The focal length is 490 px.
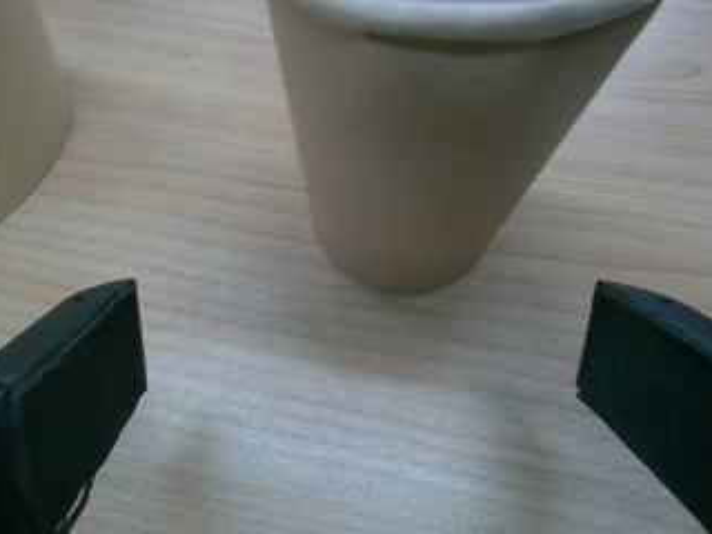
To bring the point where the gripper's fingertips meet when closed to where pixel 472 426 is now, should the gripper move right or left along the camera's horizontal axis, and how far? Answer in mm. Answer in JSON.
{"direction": "right", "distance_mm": 27}

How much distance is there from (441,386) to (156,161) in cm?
11.4

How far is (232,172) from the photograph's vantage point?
15.5cm

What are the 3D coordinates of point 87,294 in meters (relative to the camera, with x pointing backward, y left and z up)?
(-0.076, 0.044, -0.005)

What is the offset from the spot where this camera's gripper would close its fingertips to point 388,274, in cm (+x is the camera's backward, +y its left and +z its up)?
(-1.2, -0.8, 0.4)

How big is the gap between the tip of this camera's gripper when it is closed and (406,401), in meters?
0.029

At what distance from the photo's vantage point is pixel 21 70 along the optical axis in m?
0.133

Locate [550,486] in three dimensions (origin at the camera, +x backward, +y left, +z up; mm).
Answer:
(-110, -43, -48)

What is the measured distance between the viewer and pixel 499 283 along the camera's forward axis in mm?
136

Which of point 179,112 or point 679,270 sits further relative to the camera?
point 179,112

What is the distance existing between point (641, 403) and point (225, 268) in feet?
0.332

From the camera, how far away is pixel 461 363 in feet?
0.405

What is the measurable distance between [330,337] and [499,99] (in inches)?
2.89

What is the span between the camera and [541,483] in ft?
0.360

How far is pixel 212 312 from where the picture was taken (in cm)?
12.7

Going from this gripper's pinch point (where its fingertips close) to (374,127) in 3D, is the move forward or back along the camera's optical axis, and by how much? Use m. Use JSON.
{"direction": "back", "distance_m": 0.033}

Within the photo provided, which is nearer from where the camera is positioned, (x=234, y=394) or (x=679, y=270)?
(x=234, y=394)

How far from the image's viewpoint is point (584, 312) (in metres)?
0.133

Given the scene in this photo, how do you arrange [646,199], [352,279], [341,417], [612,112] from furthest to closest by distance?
[612,112] → [646,199] → [352,279] → [341,417]

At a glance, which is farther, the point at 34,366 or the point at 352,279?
the point at 352,279

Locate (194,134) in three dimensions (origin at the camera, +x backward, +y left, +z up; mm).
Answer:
(-164, 56, 46)

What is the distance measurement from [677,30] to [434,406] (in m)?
0.195

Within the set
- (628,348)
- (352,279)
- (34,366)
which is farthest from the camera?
(352,279)

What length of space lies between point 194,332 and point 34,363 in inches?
2.64

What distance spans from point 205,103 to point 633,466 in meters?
0.168

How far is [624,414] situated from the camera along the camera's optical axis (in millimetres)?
82

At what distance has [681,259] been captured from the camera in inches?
5.68
